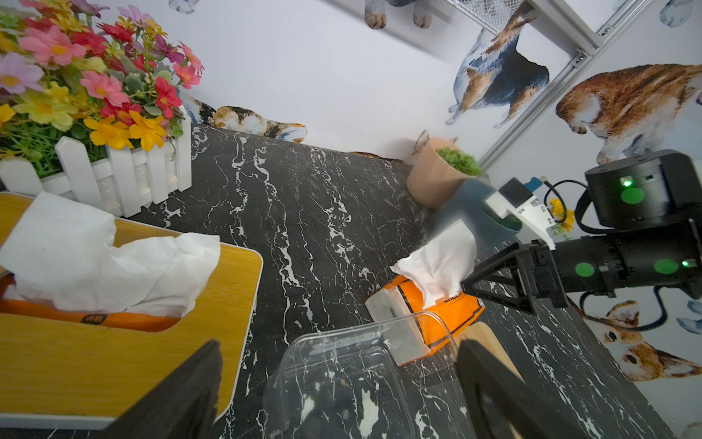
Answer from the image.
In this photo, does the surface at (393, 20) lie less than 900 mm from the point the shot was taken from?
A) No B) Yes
B) Yes

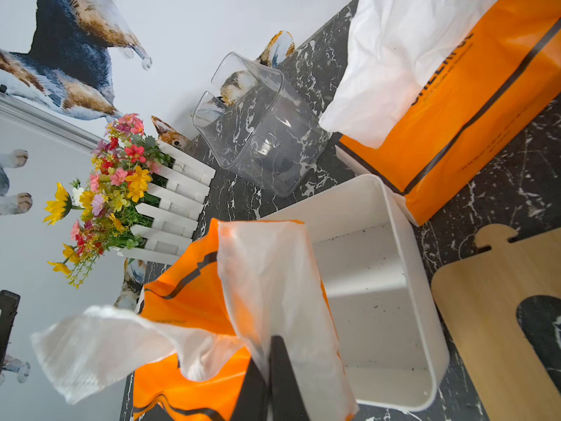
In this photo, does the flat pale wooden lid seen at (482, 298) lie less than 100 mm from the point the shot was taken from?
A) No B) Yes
A) No

